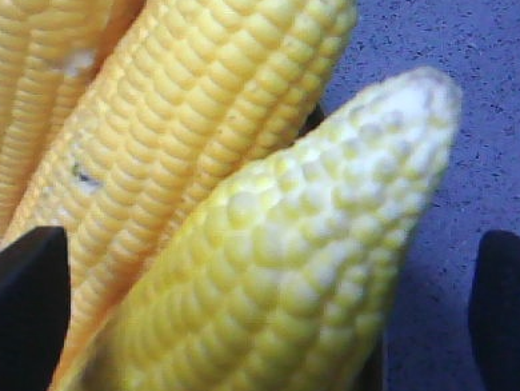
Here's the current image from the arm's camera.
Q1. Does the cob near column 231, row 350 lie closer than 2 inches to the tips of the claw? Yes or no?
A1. Yes

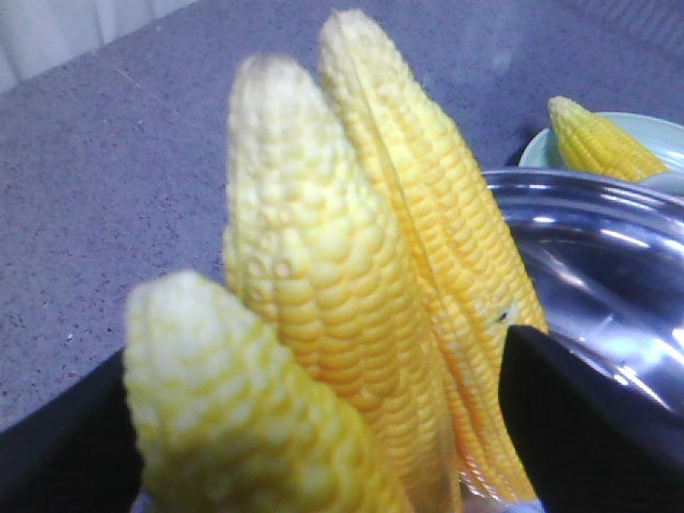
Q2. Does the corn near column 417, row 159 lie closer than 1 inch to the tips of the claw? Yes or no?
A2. No

